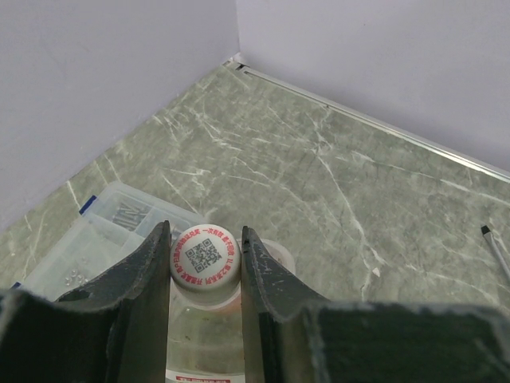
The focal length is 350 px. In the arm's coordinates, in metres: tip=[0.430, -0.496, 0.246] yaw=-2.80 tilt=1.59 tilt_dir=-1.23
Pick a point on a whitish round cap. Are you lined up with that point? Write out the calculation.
Whitish round cap: pixel (205, 249)
Spot straight below the gripper: (211, 234)
Error right in the image ≈ -0.001 m
Error up in the image ≈ -0.011 m
Image right, in the arm's axes = (cos(yaw), sin(yaw)) = (cos(-2.80), sin(-2.80)) = (-0.942, -0.335)
Image up, in the arm's axes = (-sin(yaw), cos(yaw)) = (0.335, -0.942)
Move = error right · image right + error up · image up = -0.001 · (-0.942, -0.335) + (-0.011) · (0.335, -0.942) = (-0.003, 0.011) m
New position = tip + move = (0.430, -0.496) + (-0.003, 0.011) = (0.427, -0.485) m
Distance to move = √((-0.003)² + 0.011²) = 0.011 m
Lined up (within 0.02 m)? 0.011 < 0.02, so yes
